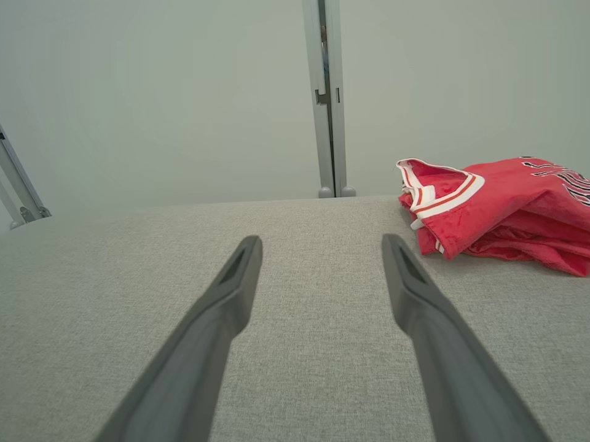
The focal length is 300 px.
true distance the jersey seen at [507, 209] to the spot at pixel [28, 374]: 44.9 centimetres
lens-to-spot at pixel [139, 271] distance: 37.1 centimetres
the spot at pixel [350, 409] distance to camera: 20.2 centimetres
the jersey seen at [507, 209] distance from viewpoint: 26.2 centimetres
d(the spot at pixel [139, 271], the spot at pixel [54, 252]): 18.3 centimetres
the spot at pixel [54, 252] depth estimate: 45.1 centimetres
